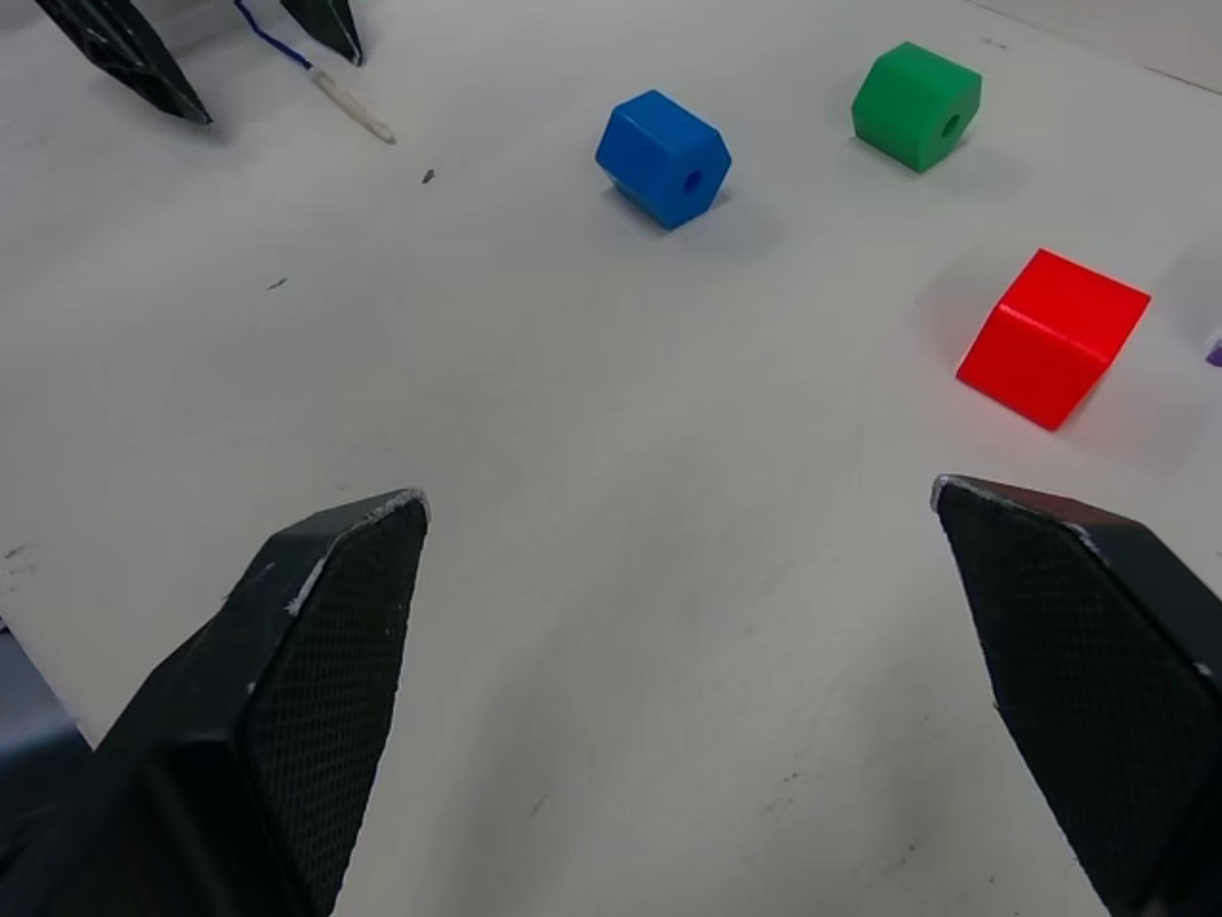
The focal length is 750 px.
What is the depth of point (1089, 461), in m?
0.187
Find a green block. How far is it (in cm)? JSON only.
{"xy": [919, 100], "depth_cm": 23.2}
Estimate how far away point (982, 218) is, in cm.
24.0
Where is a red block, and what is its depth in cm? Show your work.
Location: (1045, 344)
Opposite edges: (1010, 407), (1092, 271)
Span in pixels = √((1092 − 1010)² + (407 − 271)²) = 159 px
Real span ≈ 3.8 cm
Distance from the camera = focal length × real span ÷ span in pixels = 750 × 3.8 ÷ 159 = 17.9 cm
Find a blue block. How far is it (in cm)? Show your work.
Location: (663, 157)
Opposite edges: (611, 115), (714, 197)
Span in pixels = √((714 − 611)² + (197 − 115)²) = 132 px
Real span ≈ 4.0 cm
Distance from the camera = focal length × real span ÷ span in pixels = 750 × 4.0 ÷ 132 = 22.7 cm
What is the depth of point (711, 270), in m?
0.224
